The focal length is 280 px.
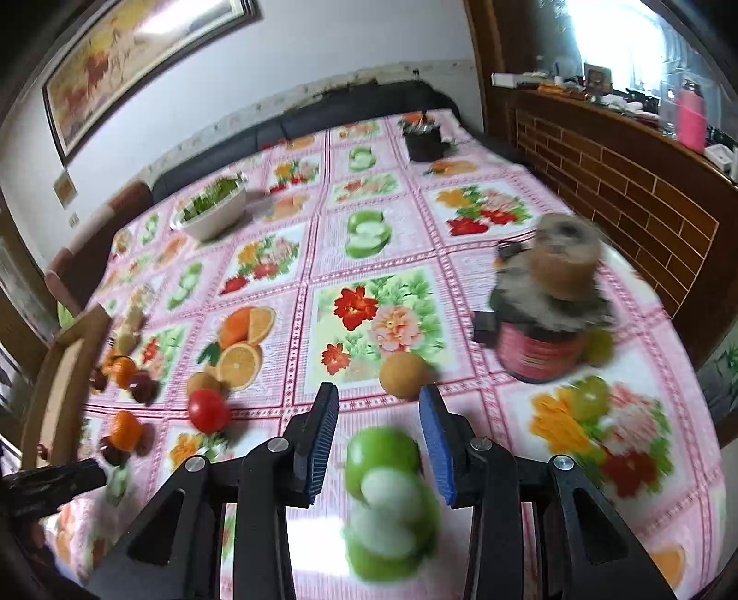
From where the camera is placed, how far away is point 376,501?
0.121m

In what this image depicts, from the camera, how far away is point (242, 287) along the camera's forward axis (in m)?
0.274

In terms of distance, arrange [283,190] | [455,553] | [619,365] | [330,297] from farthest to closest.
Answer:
[283,190]
[330,297]
[619,365]
[455,553]

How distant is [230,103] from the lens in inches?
46.03

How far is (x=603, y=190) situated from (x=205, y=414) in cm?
96.3

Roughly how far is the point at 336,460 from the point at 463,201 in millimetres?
272

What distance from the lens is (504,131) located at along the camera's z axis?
1.085 metres

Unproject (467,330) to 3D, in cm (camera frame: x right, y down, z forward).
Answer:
(6.0, 0.8, 18.1)

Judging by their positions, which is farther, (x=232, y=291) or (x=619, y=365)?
(x=232, y=291)

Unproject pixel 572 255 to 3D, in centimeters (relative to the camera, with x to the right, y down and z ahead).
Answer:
(6.9, -2.2, 8.1)

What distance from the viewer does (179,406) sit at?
0.615ft

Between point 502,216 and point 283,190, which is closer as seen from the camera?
point 502,216

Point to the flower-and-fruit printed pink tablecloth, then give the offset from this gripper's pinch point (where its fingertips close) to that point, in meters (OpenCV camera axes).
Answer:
(369, 286), offset (-0.007, -0.061, 0.098)

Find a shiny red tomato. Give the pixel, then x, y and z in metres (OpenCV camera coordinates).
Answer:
(209, 410), at (-0.105, 0.058, 0.149)

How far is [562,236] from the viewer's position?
0.286ft

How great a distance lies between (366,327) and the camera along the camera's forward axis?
20.3cm

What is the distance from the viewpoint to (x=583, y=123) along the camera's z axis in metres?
0.517

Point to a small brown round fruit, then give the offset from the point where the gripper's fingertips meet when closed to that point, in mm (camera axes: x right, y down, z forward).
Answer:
(406, 381), offset (15, -2, 20)

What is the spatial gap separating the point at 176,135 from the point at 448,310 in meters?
2.045

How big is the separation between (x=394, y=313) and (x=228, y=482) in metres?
0.160
